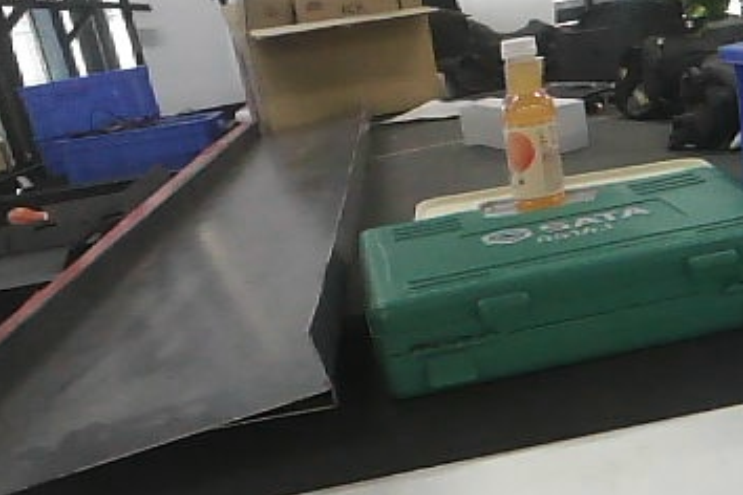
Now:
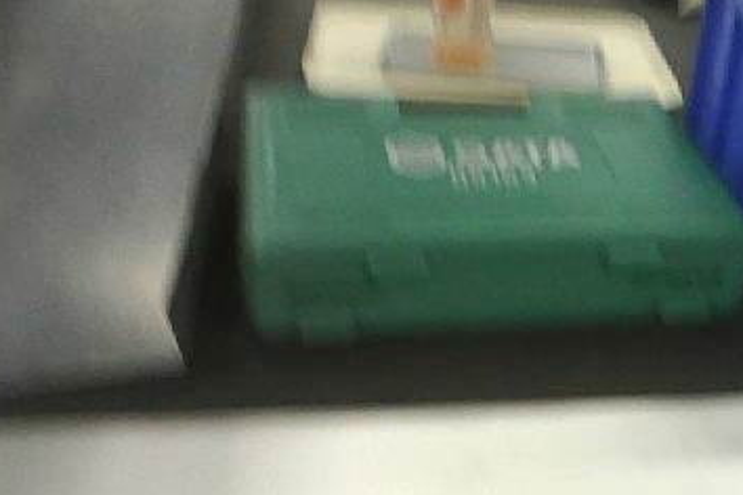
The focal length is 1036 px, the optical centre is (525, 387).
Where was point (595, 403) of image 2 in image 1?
[711, 403]
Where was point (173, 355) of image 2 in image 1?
[322, 379]
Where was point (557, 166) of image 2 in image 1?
[632, 217]
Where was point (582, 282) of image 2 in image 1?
[673, 293]
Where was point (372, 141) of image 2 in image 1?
[467, 233]
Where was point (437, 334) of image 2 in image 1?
[553, 370]
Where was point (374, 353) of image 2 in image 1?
[499, 394]
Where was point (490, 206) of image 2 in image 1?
[576, 249]
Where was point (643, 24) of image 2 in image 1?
[700, 160]
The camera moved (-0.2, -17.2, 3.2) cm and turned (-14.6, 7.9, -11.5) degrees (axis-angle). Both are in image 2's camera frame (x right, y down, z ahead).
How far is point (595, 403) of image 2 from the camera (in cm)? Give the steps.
Match in image 1: (711, 403)
Lens distortion: small
Corrected for the turn = (711, 403) rotated by (14.6, -7.9, 11.5) degrees = (589, 161)
Disparity in y = 161 - 403 = -242 px
Pixels from centre = 161 - 387 = -226 px
Depth = (focal length × move down - pixels from centre × move ahead) / disparity = (1036 × (-17.2) - (-226) × 3.2) / (-242) = (-17819.2 - (-723.2)) / (-242) = -17096 / (-242) = 70.6 cm
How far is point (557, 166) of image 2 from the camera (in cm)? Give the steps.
Match in image 1: (632, 217)
Lens distortion: small
Corrected for the turn = (632, 217) rotated by (14.6, -7.9, 11.5) degrees = (553, -56)
Disparity in y = -56 - 166 = -222 px
Pixels from centre = -56 - 387 = -443 px
Depth = (focal length × move down - pixels from centre × move ahead) / disparity = (1036 × (-17.2) - (-443) × 3.2) / (-222) = (-17819.2 - (-1417.6)) / (-222) = -16401.6 / (-222) = 73.9 cm
